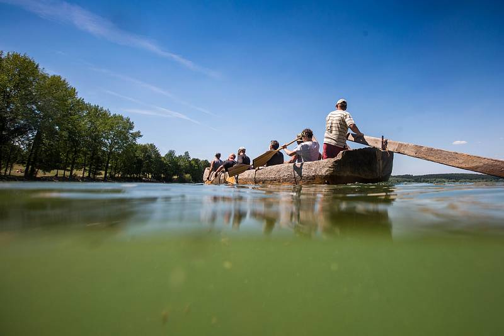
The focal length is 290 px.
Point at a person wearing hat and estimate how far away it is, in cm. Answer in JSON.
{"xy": [337, 130], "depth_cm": 491.8}
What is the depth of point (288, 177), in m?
5.27
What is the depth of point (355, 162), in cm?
449.2
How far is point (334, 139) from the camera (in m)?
4.97
